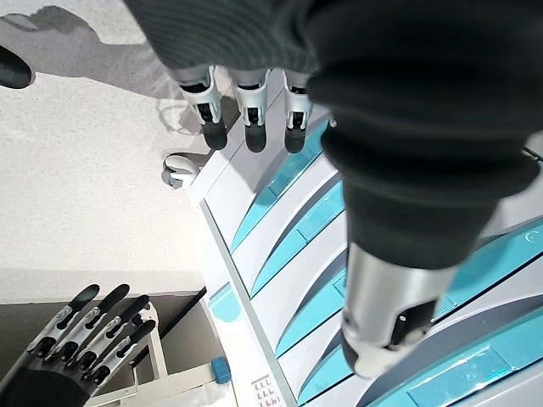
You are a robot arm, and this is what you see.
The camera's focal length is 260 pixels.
Taking depth into account, pixel column 407, row 393 and pixel column 38, row 50 are 858mm apart.
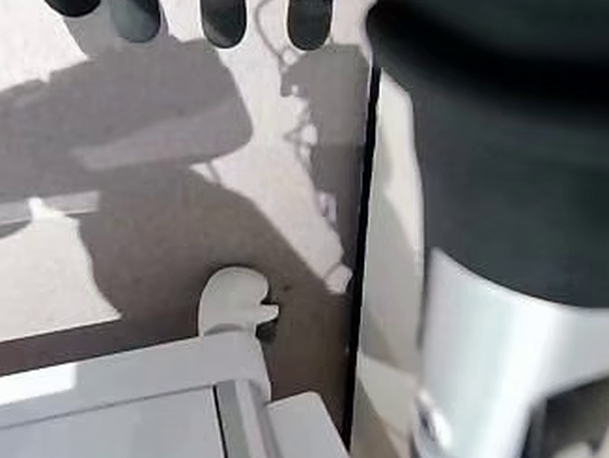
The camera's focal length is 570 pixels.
Taking depth into account, pixel column 51, row 329 and pixel column 17, row 75 are 335mm apart.
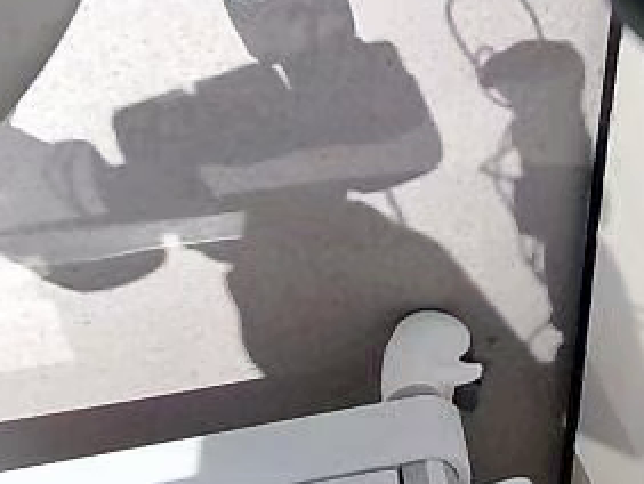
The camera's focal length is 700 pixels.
Taking depth into account, pixel column 430, row 199 and pixel column 222, row 243 are 210mm apart.
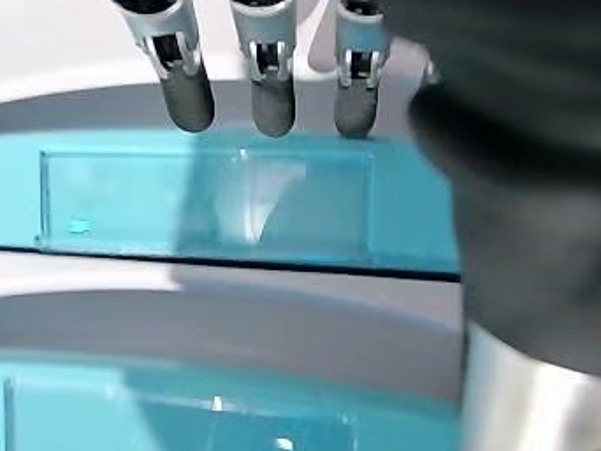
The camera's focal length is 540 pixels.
Taking depth into account, pixel column 259, row 197 and pixel column 72, row 190 are 50mm apart.
